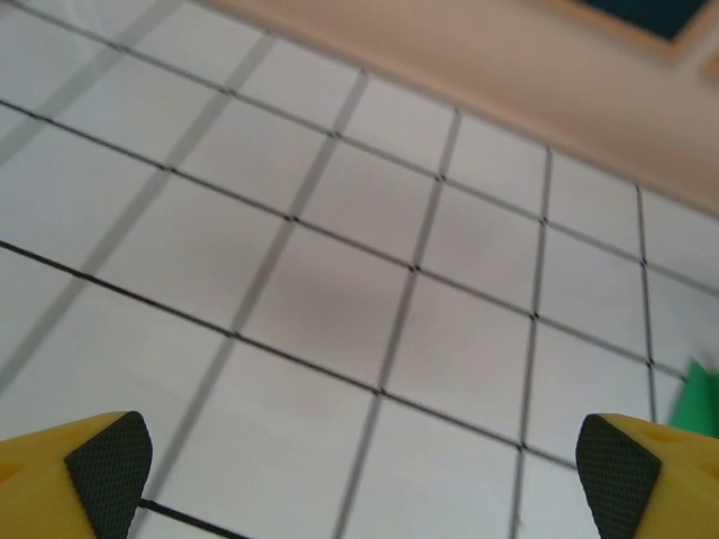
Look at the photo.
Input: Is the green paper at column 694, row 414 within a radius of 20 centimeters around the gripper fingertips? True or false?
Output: false
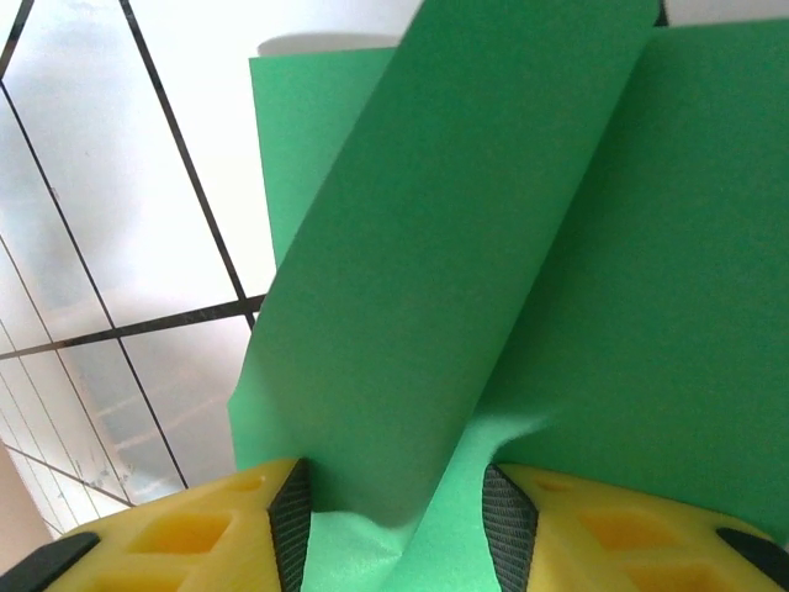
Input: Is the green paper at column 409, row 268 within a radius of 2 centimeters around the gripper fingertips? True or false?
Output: false
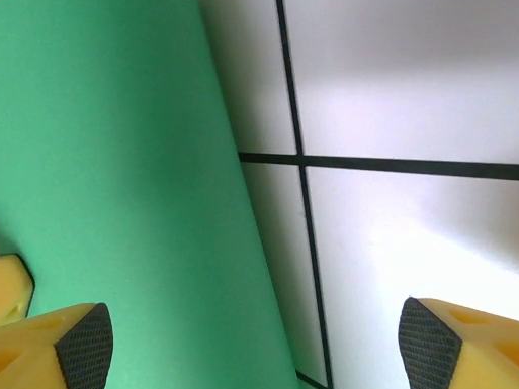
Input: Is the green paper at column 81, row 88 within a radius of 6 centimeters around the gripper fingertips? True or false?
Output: false
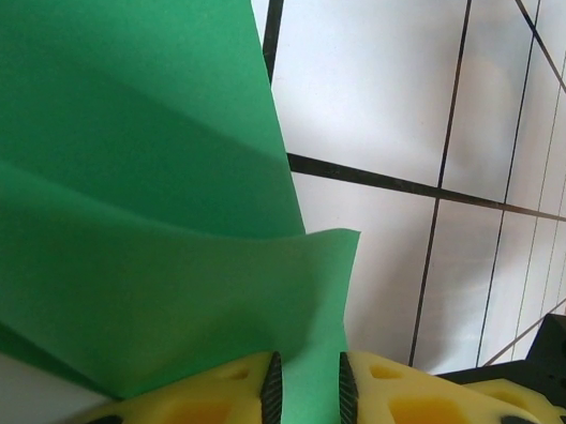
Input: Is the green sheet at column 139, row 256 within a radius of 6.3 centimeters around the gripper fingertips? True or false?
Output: true
